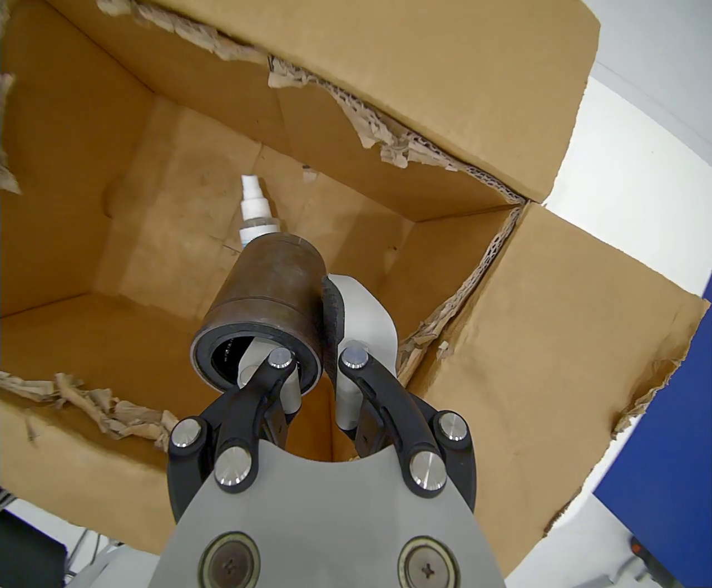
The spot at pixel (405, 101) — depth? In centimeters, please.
About 12.1 centimeters.
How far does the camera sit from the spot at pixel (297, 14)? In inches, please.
About 4.5 inches.
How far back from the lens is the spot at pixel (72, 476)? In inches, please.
About 6.3 inches.
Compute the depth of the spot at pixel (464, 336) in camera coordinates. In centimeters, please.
About 14.7 centimeters.
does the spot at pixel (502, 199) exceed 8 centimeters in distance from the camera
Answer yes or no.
Yes.
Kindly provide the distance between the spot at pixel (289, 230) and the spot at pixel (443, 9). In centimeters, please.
About 20.8 centimeters.
